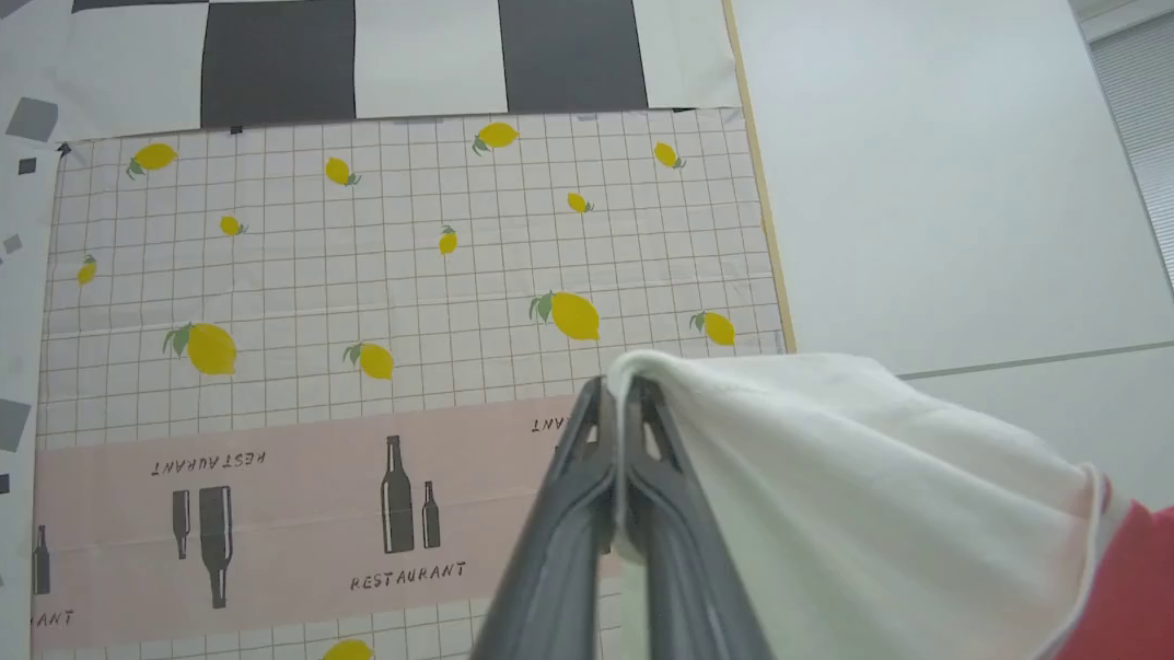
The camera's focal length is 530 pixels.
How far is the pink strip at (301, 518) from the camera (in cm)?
82.8
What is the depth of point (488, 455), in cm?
88.6
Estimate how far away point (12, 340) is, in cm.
84.8
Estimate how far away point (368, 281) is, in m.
0.935
